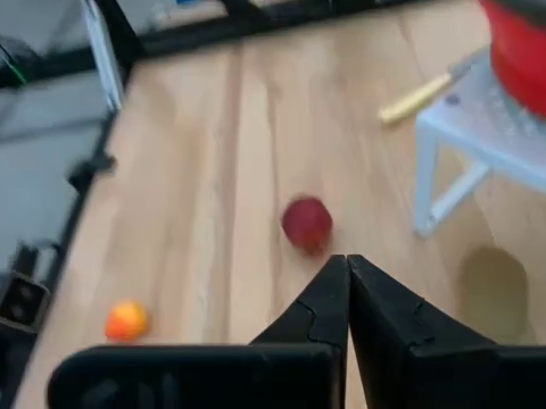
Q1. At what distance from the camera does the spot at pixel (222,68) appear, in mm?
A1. 560 millimetres

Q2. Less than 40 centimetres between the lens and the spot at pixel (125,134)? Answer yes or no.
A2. no

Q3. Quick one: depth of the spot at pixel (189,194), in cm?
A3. 42 centimetres

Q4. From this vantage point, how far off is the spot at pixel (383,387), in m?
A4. 0.07 metres

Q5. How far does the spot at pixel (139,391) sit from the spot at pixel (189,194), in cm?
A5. 39 centimetres

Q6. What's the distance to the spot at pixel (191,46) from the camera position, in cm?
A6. 61 centimetres

